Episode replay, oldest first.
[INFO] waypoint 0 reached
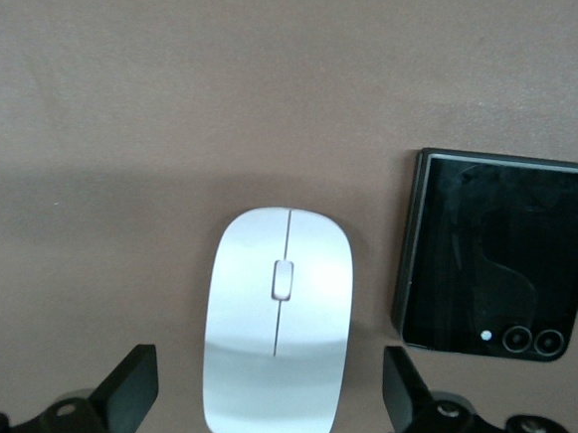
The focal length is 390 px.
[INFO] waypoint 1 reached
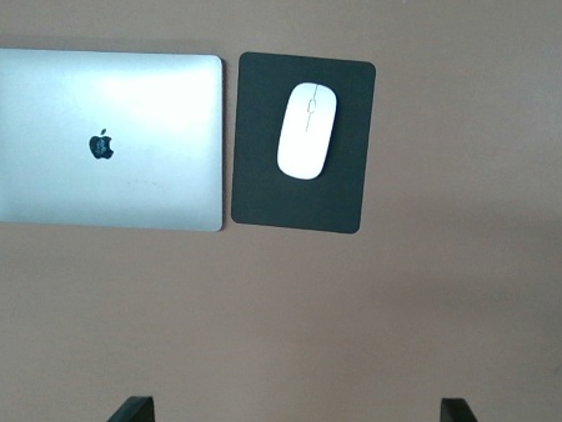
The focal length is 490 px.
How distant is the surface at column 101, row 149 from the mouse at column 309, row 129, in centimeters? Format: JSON {"result_cm": 26.1}
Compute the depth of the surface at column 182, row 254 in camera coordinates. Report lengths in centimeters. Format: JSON {"result_cm": 64.0}
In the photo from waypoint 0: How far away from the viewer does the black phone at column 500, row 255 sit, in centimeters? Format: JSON {"result_cm": 14.6}
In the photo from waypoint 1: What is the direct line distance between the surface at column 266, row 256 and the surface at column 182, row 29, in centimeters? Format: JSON {"result_cm": 29.2}
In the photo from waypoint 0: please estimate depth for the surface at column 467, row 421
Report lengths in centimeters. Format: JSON {"result_cm": 10.0}
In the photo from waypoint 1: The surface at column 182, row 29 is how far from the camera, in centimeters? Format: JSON {"result_cm": 59.9}
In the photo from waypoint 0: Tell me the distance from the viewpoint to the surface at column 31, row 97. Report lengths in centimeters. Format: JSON {"result_cm": 16.1}
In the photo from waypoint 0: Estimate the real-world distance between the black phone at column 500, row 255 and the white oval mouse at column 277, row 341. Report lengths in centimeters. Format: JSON {"result_cm": 9.2}
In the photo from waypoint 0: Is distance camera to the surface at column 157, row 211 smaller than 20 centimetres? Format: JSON {"result": true}
